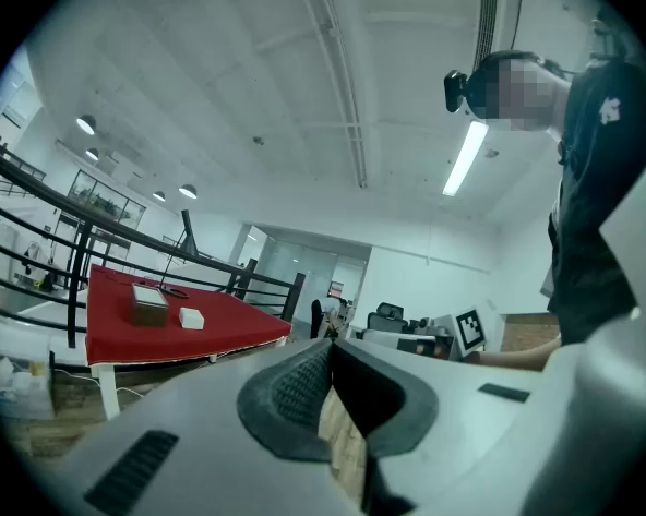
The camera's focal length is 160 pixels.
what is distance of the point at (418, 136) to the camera It's 1.83 metres away.
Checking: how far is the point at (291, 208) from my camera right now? I'd estimate 3.67 metres.
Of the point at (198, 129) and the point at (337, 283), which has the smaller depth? Pretty sure it's the point at (198, 129).
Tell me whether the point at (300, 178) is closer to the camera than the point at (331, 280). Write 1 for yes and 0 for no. 1
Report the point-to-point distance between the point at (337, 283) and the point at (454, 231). 3.36 metres or so.
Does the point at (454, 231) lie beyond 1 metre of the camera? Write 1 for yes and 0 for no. 1
